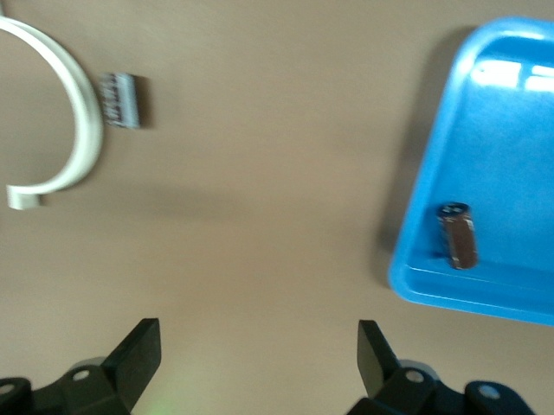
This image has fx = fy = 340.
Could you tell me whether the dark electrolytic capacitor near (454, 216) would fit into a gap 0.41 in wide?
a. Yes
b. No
b. No
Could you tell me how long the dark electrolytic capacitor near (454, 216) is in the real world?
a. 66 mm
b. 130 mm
a. 66 mm
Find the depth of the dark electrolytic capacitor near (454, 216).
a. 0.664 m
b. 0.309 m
b. 0.309 m
